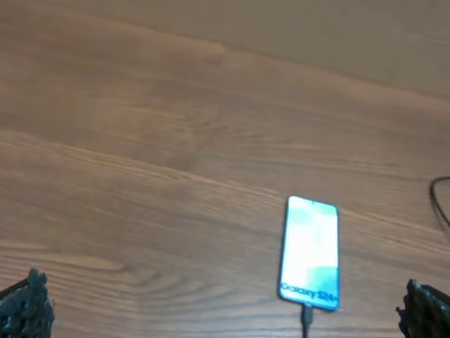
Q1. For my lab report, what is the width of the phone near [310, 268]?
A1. About 7.5 centimetres, judging by the image.

